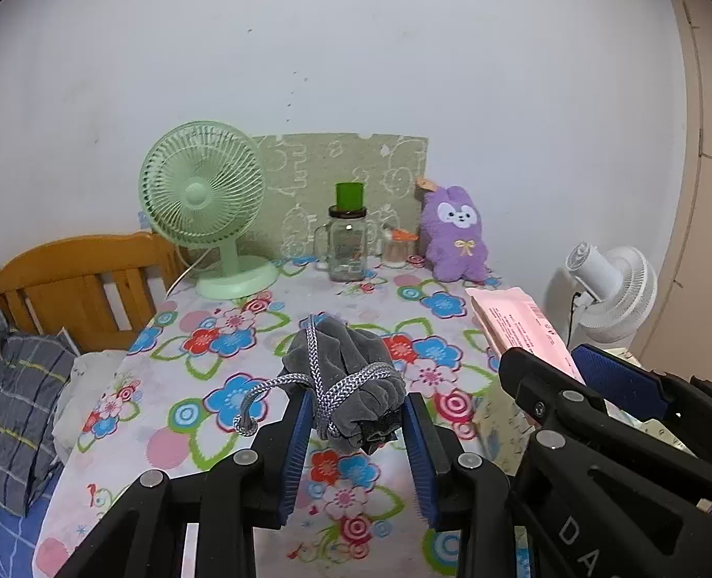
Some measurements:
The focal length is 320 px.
distance from camera to the flower-print tablecloth at <227, 369> (centimeters)? No need to be exact. Number only.
40
Guess how far the spot at <163, 392> is from the lens. In centimeters, please. No need to be exact. Number only.
35
Find the distance between the spot at <524, 425> and the camera. In centimeters, please. No need to be exact. Number only.
21
Estimate the extra distance from the camera to the spot at <614, 267> compared with the spot at <270, 49>. In centimeters, please. No need to be exact. Number only.
14
